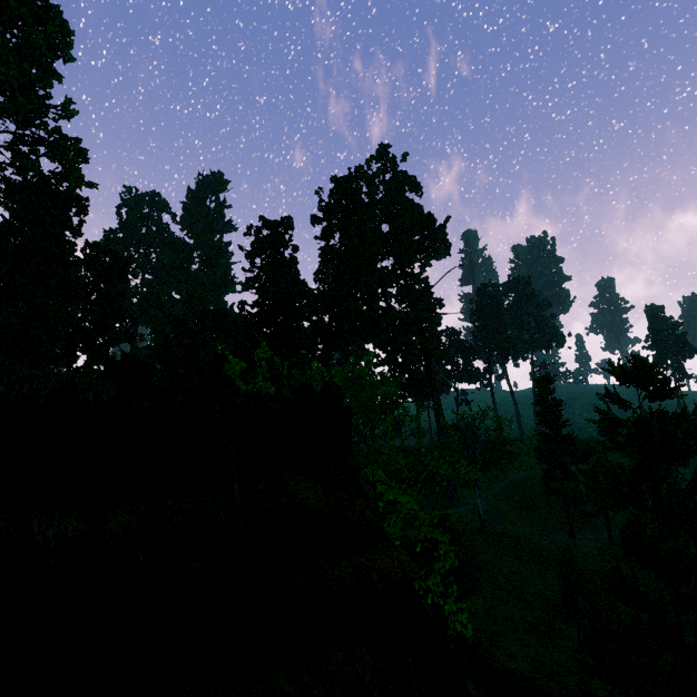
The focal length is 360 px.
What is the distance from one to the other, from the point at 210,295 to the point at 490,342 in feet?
177

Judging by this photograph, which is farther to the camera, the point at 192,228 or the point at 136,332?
the point at 192,228

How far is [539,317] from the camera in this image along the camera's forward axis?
72783 mm

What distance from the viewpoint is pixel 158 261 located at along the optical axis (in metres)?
75.0

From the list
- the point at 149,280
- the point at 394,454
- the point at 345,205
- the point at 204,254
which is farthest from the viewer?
the point at 204,254

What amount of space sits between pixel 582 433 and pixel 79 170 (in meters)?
89.7

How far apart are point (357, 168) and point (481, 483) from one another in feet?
153

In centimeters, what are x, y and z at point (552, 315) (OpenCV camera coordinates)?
(4308, -692, 7462)

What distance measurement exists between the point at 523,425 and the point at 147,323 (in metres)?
81.7

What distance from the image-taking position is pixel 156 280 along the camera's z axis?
66944 mm

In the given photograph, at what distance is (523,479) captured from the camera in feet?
141

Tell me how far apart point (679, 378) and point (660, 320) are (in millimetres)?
11821

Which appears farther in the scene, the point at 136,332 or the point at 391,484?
the point at 136,332

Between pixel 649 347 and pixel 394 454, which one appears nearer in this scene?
pixel 394 454

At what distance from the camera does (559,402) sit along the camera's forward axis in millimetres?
38574

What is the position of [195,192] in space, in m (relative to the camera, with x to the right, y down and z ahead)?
(-33.26, -34.02, 77.73)

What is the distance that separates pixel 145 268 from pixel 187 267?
8.45 meters

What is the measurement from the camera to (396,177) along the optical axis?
54.7 m

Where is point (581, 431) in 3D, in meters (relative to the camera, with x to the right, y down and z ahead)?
(48.65, 17.29, 73.83)

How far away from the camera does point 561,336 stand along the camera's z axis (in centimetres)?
7051

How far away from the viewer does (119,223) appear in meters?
66.2

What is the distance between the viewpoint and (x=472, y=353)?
7082 cm

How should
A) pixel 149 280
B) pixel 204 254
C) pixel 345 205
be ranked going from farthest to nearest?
1. pixel 204 254
2. pixel 149 280
3. pixel 345 205
